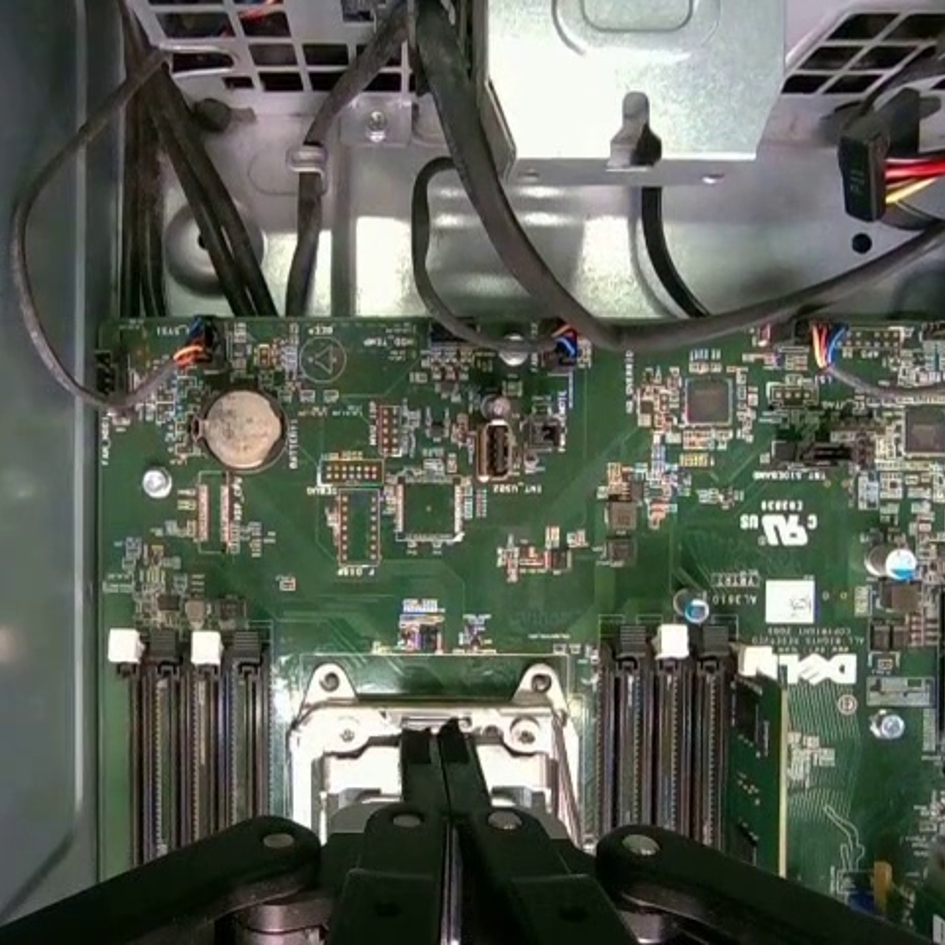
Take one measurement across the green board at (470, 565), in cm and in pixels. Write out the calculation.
Physical size ≈ 22.7 cm
Opposite edges: (101, 504), (938, 644)
Apparent size = √((938 - 101)² + (644 - 504)²) = 849 px
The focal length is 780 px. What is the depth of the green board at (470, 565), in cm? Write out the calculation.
Distance = focal length × physical size / apparent size = 780 × 22.7 / 849 = 20.9 cm
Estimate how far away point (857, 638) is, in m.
0.206
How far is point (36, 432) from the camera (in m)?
0.180
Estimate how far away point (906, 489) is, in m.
0.206
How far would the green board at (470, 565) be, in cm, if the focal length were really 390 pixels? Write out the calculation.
Distance = focal length × physical size / apparent size = 390 × 22.7 / 849 = 10.4 cm
